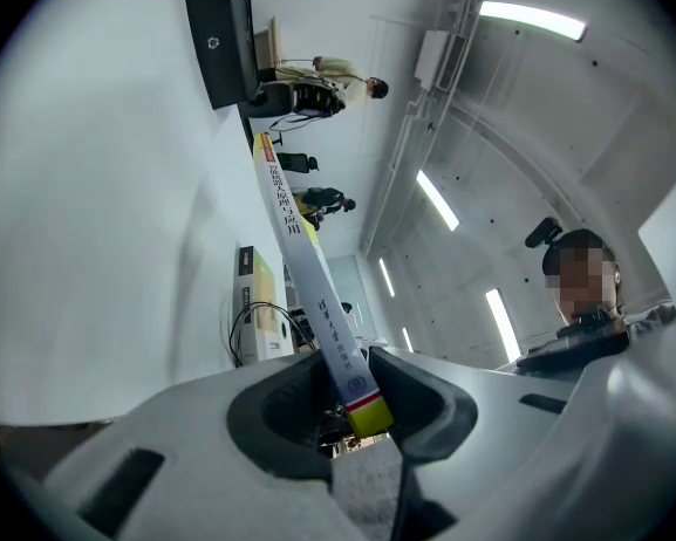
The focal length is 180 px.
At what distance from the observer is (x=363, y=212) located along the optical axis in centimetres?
491.4

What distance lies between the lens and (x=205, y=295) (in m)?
0.22

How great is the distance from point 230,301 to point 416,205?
4727 mm

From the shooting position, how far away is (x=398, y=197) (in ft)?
13.17

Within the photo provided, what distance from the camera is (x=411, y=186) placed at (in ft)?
10.69

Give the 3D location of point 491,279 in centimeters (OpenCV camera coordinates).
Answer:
(257.6, 17.4, 240.2)

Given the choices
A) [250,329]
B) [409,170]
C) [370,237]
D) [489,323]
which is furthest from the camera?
[370,237]

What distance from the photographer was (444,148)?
2607 mm

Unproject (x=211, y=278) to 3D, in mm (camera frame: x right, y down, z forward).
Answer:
(-190, 13, 237)

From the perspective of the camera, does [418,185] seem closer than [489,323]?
No

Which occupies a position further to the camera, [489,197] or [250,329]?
[489,197]

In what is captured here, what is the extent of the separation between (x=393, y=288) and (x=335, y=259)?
2320mm

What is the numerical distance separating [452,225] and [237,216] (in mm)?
2532

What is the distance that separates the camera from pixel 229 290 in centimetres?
28.7

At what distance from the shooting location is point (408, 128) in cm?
238.1

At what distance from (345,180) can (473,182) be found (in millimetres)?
2674

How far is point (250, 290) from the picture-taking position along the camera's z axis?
321 mm

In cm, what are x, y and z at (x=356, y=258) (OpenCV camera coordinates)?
(66.2, -43.6, 624.3)

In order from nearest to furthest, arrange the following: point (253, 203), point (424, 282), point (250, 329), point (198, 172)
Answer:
point (198, 172) → point (250, 329) → point (253, 203) → point (424, 282)

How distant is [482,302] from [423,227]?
7.351 ft

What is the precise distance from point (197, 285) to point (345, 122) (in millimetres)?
3606

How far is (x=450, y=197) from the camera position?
293.1cm

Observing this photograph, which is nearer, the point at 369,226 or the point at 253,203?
the point at 253,203
